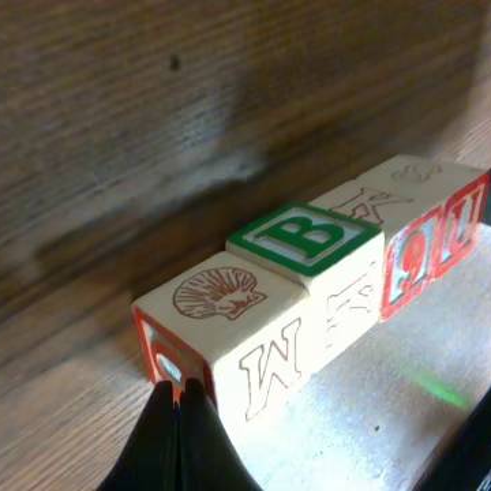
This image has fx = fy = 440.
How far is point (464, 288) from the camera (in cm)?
25.7
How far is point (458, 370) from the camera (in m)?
0.304
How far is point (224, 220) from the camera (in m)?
0.119
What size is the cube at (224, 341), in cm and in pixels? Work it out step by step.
Actual size: about 4.3 cm
Edge pixels: (158, 381), (307, 294)
Apparent size = sqrt((307 - 158)^2 + (381 - 294)^2) = 173 px
